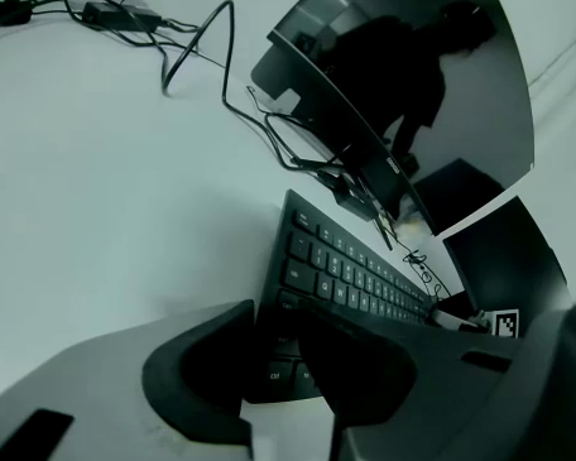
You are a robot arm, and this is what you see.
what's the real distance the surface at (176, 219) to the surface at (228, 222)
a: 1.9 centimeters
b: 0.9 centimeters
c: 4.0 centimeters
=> c
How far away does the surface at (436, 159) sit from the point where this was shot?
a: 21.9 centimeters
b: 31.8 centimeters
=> b
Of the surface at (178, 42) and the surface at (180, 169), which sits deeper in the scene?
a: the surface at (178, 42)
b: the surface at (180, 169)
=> a
